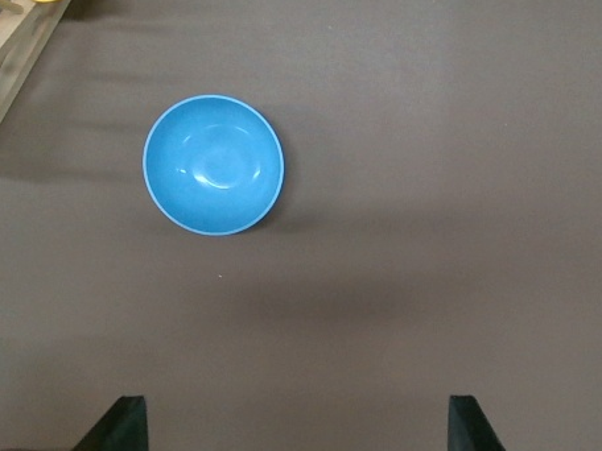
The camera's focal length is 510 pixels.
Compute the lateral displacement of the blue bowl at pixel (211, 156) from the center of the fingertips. left 114 mm
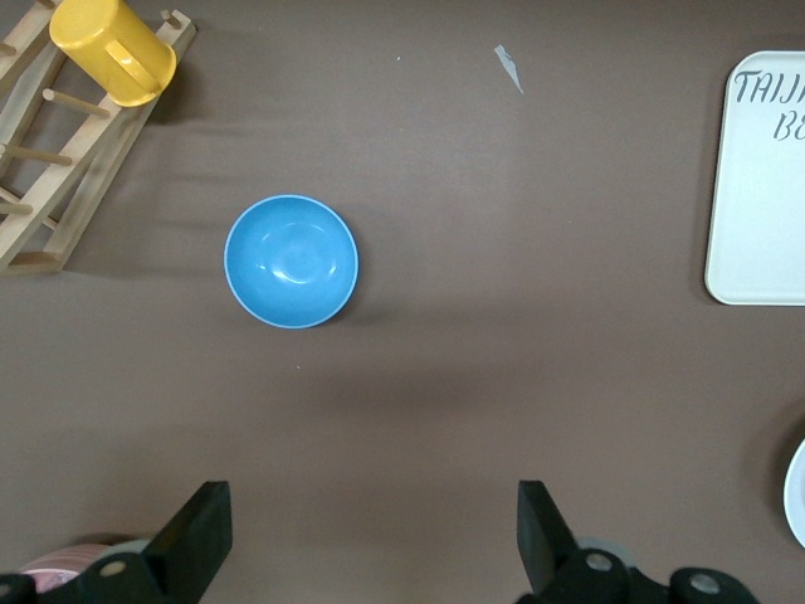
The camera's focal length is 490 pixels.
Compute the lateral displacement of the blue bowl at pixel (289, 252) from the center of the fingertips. left 116 mm
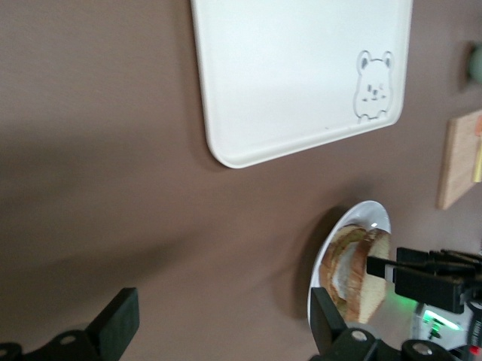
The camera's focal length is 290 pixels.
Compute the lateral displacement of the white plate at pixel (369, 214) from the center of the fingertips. right 205 mm
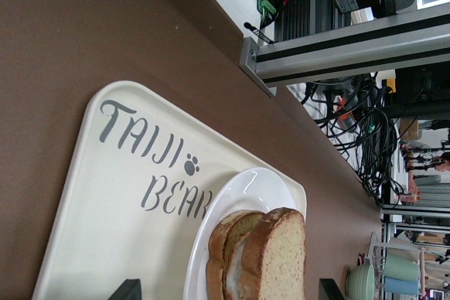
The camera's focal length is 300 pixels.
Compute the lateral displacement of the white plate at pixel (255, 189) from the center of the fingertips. right 16 mm
